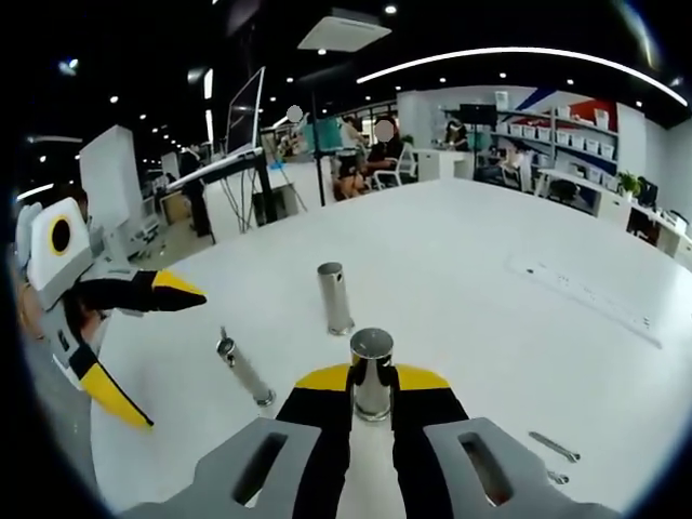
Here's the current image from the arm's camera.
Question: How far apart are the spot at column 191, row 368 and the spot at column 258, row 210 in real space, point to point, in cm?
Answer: The real-world distance between the spot at column 191, row 368 and the spot at column 258, row 210 is approximately 207.6cm.

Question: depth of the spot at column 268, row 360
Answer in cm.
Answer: The camera is separated from the spot at column 268, row 360 by 17.5cm.

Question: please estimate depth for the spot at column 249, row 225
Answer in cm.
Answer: The spot at column 249, row 225 is at a depth of 182.7cm.

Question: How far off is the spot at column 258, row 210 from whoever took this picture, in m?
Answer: The estimated depth of the spot at column 258, row 210 from the camera is 1.976m.

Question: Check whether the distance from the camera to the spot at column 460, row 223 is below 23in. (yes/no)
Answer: Yes

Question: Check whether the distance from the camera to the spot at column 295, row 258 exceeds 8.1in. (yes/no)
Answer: Yes

